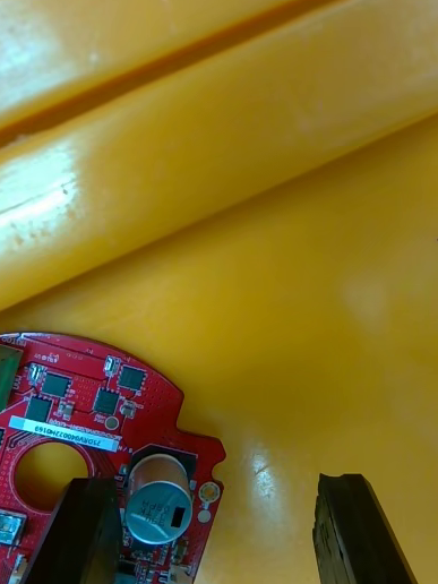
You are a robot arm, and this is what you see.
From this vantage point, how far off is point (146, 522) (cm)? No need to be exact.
About 10 centimeters from the camera.

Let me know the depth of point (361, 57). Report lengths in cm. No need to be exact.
Looks like 5 centimeters.

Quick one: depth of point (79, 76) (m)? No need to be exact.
Approximately 0.04 meters.

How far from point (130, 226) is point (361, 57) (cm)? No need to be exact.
Around 3 centimeters, point to point.

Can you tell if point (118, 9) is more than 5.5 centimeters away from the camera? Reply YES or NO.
NO

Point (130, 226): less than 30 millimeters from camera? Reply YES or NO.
NO

